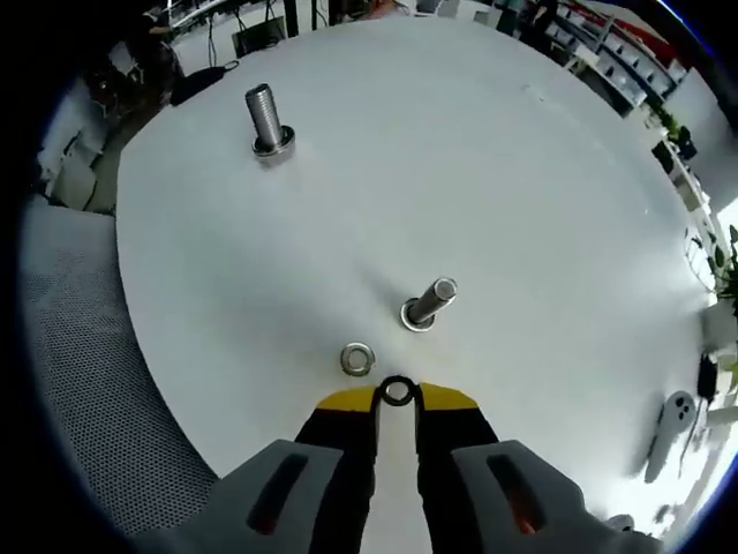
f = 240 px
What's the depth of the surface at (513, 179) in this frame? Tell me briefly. About 180 mm.
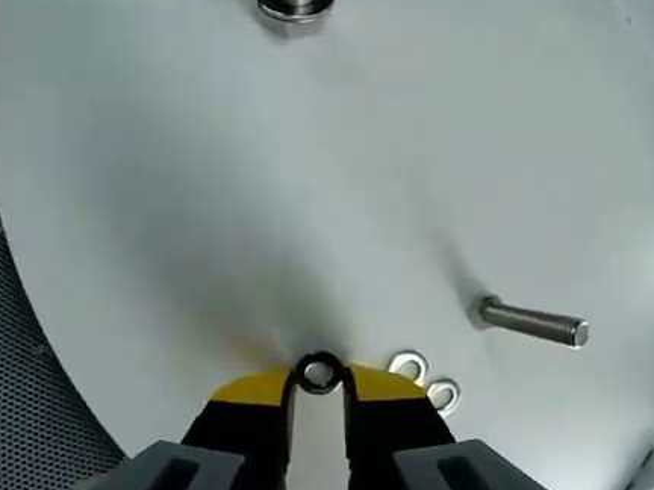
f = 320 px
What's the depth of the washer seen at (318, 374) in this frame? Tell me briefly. About 120 mm.
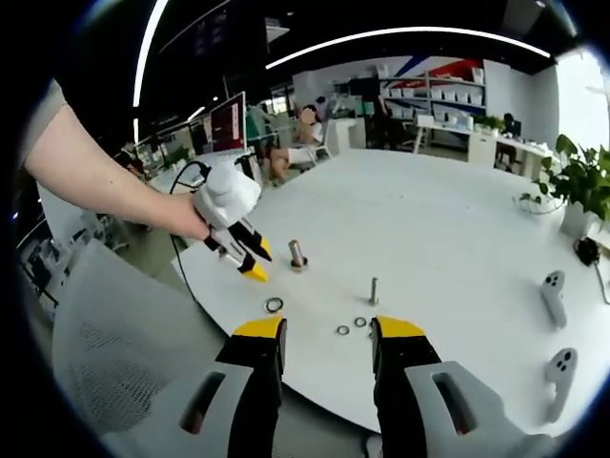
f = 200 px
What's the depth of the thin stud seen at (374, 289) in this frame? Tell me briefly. About 283 mm.
